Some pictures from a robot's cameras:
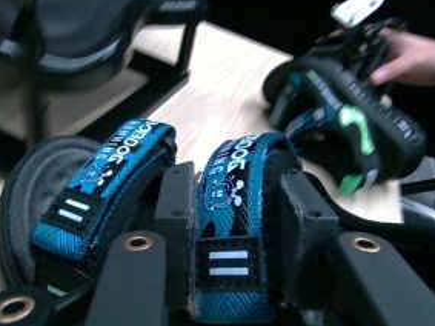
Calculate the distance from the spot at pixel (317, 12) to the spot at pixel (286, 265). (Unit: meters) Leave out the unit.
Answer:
1.408
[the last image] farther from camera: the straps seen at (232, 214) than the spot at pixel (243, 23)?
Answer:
no
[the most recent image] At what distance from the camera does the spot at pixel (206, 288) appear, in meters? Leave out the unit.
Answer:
0.082
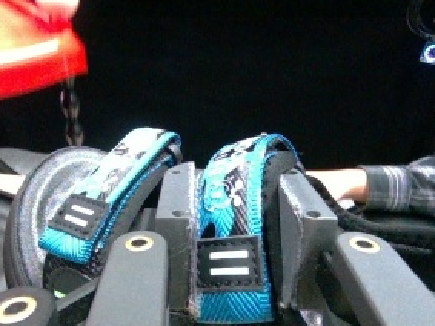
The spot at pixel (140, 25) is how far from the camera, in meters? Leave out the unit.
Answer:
1.320
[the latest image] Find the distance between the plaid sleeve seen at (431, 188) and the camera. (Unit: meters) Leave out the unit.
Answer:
0.477
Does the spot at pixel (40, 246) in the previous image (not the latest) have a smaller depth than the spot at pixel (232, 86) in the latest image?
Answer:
yes
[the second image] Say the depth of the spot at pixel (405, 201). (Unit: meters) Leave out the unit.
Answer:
0.483
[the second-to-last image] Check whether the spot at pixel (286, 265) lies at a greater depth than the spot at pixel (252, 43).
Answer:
no
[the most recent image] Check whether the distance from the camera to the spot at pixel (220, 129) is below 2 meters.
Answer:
yes
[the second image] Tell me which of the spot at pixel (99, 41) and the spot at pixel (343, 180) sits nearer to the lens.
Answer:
spot at pixel (343, 180)
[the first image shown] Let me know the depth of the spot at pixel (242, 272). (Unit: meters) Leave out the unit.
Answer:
0.081
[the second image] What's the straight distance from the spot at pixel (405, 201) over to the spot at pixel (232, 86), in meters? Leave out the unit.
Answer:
1.026
